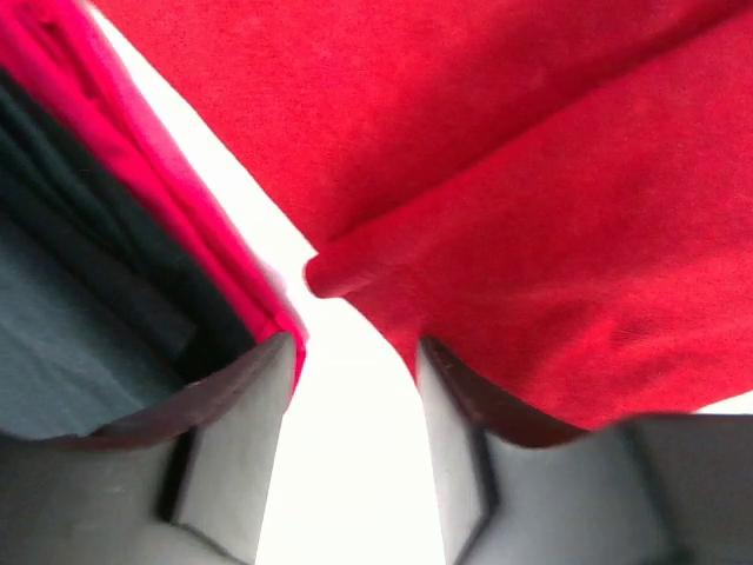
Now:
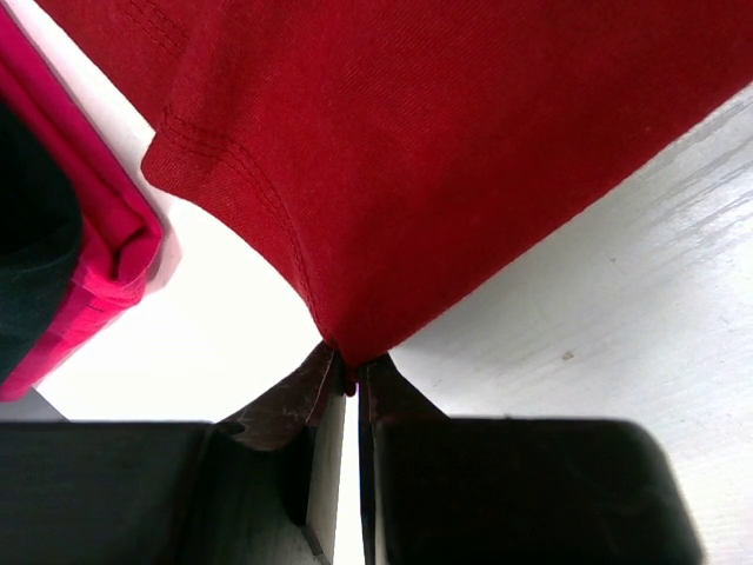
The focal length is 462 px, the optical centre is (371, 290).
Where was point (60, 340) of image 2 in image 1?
hidden
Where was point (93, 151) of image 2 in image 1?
[253, 279]
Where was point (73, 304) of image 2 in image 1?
hidden
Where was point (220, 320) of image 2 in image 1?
[343, 414]
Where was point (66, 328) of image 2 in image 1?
hidden
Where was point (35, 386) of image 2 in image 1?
hidden
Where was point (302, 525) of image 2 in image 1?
on the gripper
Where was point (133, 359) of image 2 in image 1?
hidden
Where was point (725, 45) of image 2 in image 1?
out of view
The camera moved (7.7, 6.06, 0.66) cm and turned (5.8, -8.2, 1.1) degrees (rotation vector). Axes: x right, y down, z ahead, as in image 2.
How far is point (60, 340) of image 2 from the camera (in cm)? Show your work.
Match in image 1: hidden, so can't triangulate
Estimated depth ≈ 20.3 cm
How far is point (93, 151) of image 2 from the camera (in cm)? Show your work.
Match in image 1: (253, 279)
Lens distortion: small
With the camera's turn undone = (253, 279) rotated by (-5.8, 8.2, -1.1) degrees = (321, 327)
Shift in x = 321 - 93 = 228 px
Pixels from centre = 321 - 371 = -50 px
Depth = (focal length · move right - pixels from centre · move ahead) / shift = (462 · 7.7 - (-50) · 0.66) / 228 = (3557.4 - (-33)) / 228 = 3590.4 / 228 = 15.7 cm
